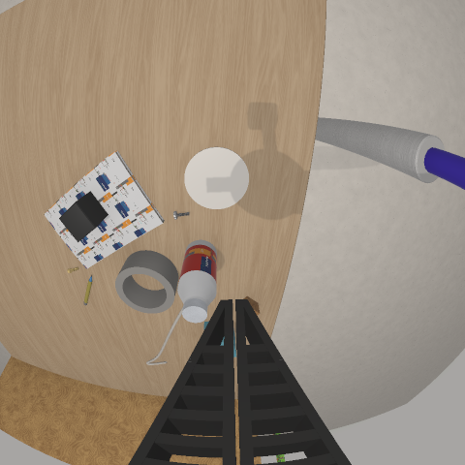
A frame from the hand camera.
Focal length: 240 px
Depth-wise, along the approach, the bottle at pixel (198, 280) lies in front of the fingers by 165 mm.
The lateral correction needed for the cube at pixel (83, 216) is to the left.
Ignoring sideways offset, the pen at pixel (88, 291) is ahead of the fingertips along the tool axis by 246 mm.
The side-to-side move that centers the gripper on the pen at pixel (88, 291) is 289 mm left.
